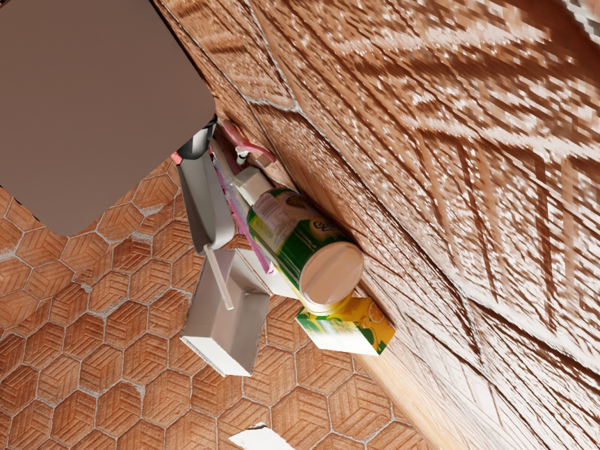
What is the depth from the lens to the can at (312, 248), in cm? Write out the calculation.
Edge pixels: (263, 192), (348, 296)
Real span across the line of sight ≈ 12.9 cm
Apparent span = √((348 − 263)² + (296 − 192)²) = 134 px
Focal length ≈ 640 px
Depth = focal length × real span / apparent span = 640 × 12.9 / 134 = 61.6 cm
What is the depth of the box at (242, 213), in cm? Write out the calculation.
Edge pixels: (211, 140), (269, 274)
Real span across the line of sight ≈ 21.4 cm
Apparent span = √((269 − 211)² + (274 − 140)²) = 146 px
Depth = focal length × real span / apparent span = 640 × 21.4 / 146 = 93.8 cm
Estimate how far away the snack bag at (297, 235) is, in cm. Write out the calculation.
Edge pixels: (235, 175), (350, 291)
Real span across the line of sight ≈ 21.7 cm
Apparent span = √((350 − 235)² + (291 − 175)²) = 163 px
Depth = focal length × real span / apparent span = 640 × 21.7 / 163 = 85.2 cm
